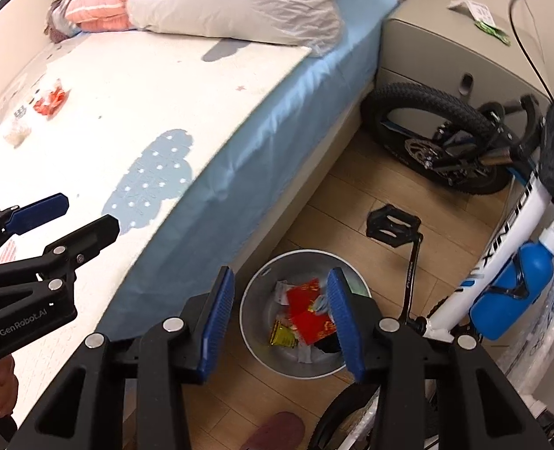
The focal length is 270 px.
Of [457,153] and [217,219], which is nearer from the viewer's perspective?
[217,219]

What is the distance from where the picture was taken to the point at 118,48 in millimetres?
490

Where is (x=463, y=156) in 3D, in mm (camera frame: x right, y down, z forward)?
(368, -129, 427)

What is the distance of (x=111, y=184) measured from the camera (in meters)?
0.305

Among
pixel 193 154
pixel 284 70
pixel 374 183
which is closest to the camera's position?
pixel 193 154

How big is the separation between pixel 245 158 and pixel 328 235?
477 mm

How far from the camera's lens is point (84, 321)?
23.8 centimetres

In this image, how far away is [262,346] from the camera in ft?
1.695

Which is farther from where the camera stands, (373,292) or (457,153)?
(373,292)

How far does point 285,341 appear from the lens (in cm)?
61.5

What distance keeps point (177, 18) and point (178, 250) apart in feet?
1.398

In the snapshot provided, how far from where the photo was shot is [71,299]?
0.088m

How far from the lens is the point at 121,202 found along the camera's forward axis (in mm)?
290

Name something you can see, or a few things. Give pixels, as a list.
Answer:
- bin (263, 289)

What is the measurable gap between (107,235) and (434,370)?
170mm

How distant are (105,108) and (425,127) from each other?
73.1 centimetres

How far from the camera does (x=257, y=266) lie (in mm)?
576

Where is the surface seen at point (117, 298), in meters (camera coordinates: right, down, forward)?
(-0.172, 0.082, 0.248)
